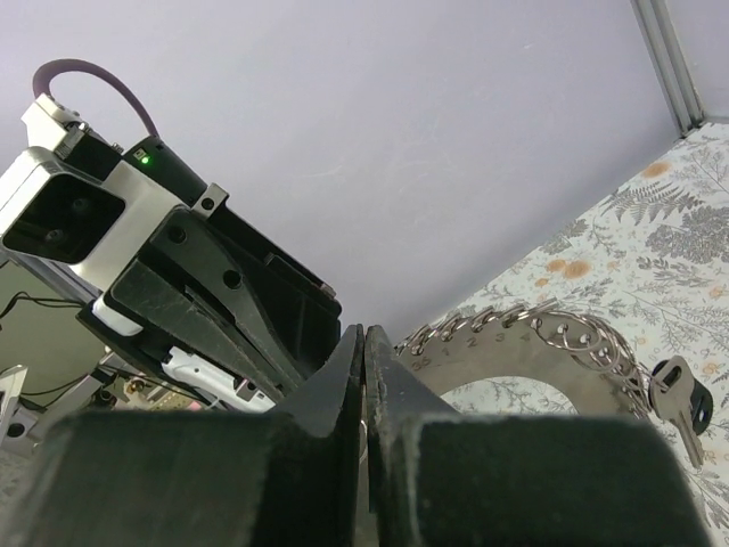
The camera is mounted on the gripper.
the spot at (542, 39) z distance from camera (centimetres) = 71.1
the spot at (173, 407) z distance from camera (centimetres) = 116.2
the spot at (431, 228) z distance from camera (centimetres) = 80.9
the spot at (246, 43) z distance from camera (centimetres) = 64.8
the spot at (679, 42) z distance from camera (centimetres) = 71.8
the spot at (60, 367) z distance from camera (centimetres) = 85.9
